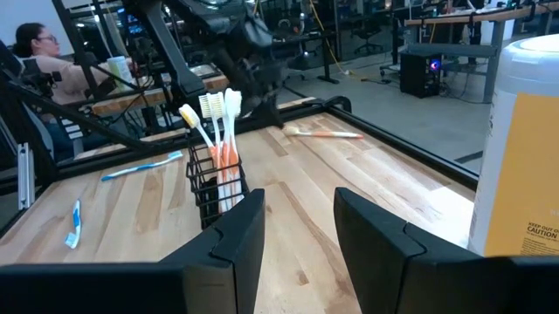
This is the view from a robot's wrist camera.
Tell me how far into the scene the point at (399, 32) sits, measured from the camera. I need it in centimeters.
424.6

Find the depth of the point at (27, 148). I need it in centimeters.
62.1

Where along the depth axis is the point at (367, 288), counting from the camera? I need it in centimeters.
7.8

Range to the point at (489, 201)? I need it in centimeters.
24.2

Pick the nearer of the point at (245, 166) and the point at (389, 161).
point at (389, 161)

